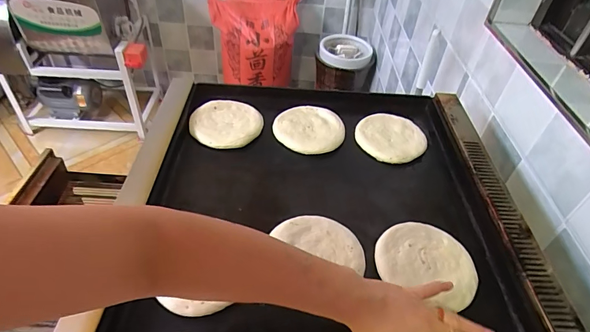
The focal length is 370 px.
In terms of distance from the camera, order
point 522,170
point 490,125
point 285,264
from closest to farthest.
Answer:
point 285,264, point 522,170, point 490,125

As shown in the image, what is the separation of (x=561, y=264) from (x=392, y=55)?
4.035 ft

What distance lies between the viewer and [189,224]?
32.8 cm

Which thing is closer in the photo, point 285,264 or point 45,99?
point 285,264

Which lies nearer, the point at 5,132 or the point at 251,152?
the point at 251,152

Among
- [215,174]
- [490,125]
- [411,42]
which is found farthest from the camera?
[411,42]

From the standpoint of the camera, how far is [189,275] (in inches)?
12.64

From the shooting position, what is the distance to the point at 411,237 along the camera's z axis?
519 mm

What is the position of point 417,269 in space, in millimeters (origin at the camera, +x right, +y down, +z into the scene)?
(160, 135, 487)

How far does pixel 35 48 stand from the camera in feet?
5.104

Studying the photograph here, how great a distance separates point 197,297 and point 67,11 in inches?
55.60

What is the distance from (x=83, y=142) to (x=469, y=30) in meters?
1.755

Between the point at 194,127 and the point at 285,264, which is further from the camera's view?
the point at 194,127

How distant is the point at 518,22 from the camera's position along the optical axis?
849mm

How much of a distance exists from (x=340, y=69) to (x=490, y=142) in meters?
1.047

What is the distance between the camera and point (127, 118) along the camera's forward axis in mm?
1886

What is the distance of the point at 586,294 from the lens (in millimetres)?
539

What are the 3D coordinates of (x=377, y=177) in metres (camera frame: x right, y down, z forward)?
(0.138, 0.019, 0.623)

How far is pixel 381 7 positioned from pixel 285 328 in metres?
1.808

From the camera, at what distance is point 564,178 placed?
23.09 inches

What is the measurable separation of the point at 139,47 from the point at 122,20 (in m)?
0.120

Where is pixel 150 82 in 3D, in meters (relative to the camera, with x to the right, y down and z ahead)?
(-0.787, -0.455, 2.024)

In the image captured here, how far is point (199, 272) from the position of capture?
324mm
